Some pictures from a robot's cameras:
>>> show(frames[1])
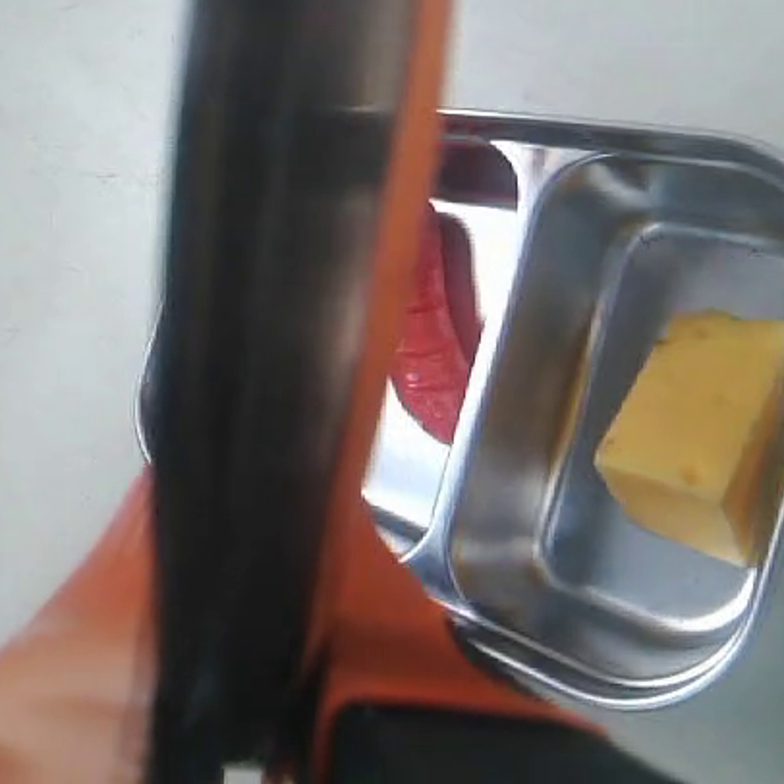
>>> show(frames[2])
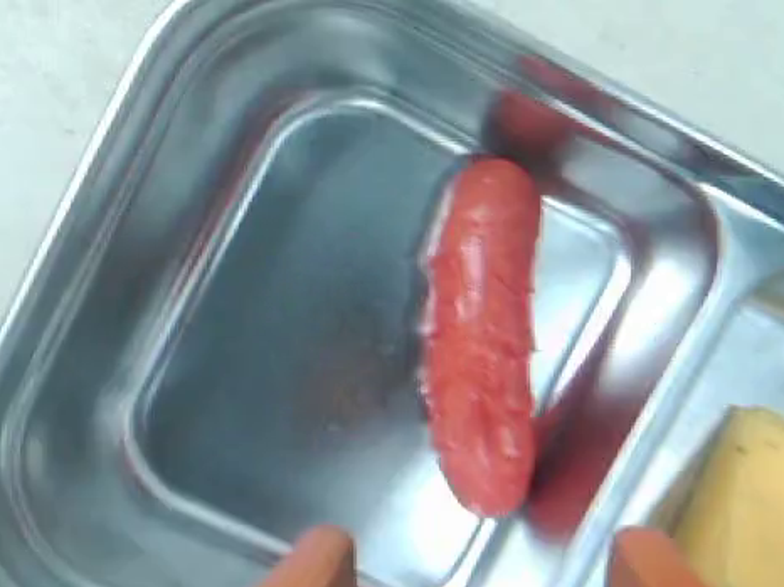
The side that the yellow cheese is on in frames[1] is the right.
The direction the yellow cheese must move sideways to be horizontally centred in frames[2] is left.
